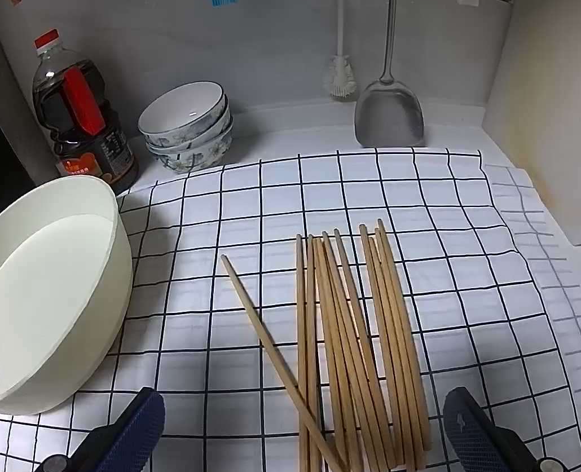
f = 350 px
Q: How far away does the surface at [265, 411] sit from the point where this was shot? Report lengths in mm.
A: 246 mm
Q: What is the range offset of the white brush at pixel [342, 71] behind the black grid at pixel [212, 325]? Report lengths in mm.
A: 141 mm
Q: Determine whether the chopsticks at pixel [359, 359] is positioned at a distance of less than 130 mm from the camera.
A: No
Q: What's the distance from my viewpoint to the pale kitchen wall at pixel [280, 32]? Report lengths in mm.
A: 412 mm
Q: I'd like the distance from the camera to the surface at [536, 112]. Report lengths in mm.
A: 368 mm
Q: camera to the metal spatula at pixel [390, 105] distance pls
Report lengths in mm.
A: 409 mm
